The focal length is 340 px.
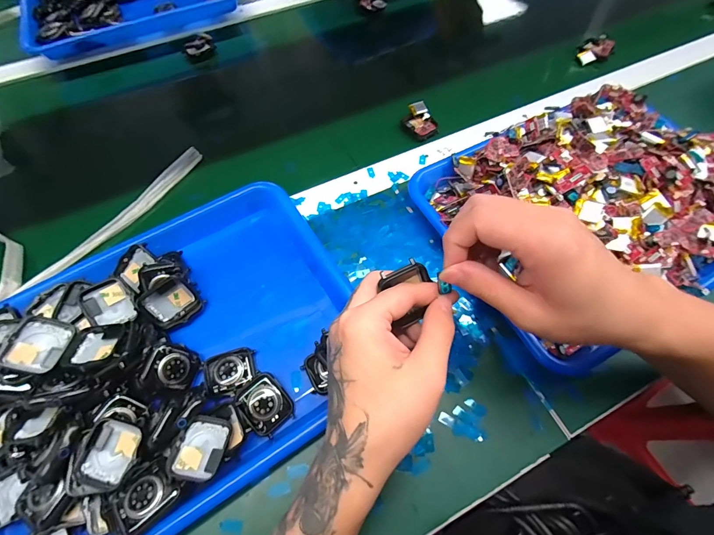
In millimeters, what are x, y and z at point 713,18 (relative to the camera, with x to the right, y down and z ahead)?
(637, -445, 614)

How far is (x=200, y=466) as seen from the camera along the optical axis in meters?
0.253

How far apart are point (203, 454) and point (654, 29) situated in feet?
3.452

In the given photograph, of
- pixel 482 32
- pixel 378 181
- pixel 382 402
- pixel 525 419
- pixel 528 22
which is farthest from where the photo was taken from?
pixel 528 22

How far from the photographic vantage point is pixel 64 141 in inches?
85.74

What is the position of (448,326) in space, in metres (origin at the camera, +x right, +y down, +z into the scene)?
(0.059, 0.038, 0.219)

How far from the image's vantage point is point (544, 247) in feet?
0.596

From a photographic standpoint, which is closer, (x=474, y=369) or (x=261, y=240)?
(x=474, y=369)

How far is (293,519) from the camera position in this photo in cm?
18.9

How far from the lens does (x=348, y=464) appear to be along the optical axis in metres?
0.186

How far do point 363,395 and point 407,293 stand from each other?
68 mm

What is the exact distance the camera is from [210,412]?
284 mm

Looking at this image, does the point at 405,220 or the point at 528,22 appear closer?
the point at 405,220

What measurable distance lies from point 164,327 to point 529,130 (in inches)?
17.15

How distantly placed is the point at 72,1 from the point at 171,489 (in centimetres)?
72.1

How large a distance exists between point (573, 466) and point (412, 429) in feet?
1.001

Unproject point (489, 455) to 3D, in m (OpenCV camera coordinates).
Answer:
(0.107, 0.152, 0.278)

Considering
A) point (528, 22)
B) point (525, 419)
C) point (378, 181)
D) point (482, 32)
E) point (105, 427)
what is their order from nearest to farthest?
point (105, 427), point (525, 419), point (378, 181), point (482, 32), point (528, 22)

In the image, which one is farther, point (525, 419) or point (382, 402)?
point (525, 419)

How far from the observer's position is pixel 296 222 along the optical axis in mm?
351

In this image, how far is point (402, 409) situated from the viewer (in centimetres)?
18.7

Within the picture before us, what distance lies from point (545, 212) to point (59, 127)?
285.5cm

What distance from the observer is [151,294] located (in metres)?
0.306
